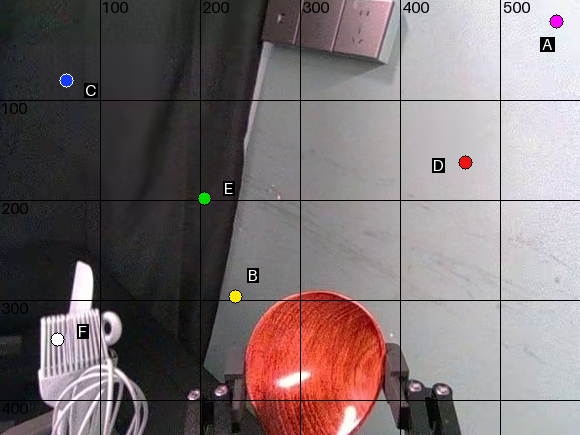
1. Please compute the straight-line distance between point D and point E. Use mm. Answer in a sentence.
Point E lies at a distance from point D of about 530 mm.
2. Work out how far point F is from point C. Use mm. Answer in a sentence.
Point C lies at a distance from point F of about 594 mm.
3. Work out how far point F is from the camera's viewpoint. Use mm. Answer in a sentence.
From the viewpoint of this photo, point F is 203 mm away.
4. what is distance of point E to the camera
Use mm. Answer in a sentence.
As far as I can tell, point E is 852 mm from the camera.
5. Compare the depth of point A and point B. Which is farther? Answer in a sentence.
From the camera's viewpoint, the farther of point A and point B is point B.
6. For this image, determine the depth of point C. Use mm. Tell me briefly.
Point C sits 648 mm from the camera.
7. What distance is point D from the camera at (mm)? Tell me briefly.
The depth of point D is 576 mm.
